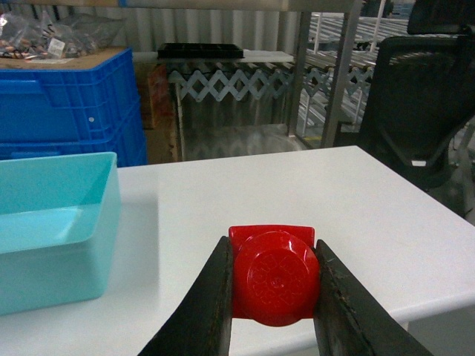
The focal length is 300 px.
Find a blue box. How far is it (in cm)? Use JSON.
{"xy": [52, 223], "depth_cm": 50.5}
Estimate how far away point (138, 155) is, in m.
0.981
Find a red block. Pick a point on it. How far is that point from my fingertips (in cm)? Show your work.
Where the fingertips would meet: pixel (268, 253), depth ≈ 10.1 cm
Red block: pixel (274, 277), depth ≈ 8.4 cm
Ahead = object depth - fingertip depth = 8.4 - 10.1 = -1.7 cm
Right of the fingertips ≈ 0.0 cm
Down from the fingertips ≈ 0.3 cm
Distance = √(ahead² + right² + down²) = √((-1.7)² + 0.0² + 0.3²) = 1.7 cm
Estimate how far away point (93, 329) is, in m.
0.350
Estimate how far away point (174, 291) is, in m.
0.397
